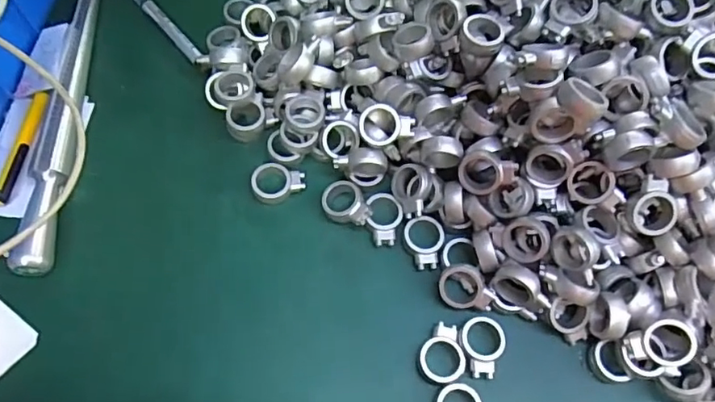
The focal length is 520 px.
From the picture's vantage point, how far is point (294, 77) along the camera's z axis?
331mm

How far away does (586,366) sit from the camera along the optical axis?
0.308 metres

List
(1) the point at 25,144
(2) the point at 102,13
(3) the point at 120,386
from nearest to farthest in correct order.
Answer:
(3) the point at 120,386, (1) the point at 25,144, (2) the point at 102,13

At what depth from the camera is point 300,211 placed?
33.9 cm

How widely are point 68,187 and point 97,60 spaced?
102mm

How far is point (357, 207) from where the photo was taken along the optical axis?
12.86 inches

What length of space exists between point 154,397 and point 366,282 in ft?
0.455

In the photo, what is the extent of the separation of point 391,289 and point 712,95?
214 mm

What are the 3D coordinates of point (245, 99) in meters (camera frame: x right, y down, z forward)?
(-0.074, -0.067, 0.345)

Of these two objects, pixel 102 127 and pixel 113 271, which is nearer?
pixel 113 271

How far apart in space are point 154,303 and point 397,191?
165 millimetres

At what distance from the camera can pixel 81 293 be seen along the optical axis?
1.027 feet

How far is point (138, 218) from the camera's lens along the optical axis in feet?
1.093

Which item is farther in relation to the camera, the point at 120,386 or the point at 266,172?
the point at 266,172

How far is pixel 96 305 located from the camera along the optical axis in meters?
0.312

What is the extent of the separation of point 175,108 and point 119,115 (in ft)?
0.123

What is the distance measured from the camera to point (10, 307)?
11.85 inches

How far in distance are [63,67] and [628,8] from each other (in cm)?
36.0

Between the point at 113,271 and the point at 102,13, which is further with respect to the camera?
the point at 102,13

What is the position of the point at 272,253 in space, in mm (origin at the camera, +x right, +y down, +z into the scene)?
(-54, 34, 331)

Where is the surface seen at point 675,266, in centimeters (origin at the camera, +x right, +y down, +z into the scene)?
(18.4, 3.8, 30.1)

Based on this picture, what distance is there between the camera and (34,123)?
0.341 m

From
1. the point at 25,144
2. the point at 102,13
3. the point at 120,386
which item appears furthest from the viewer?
the point at 102,13
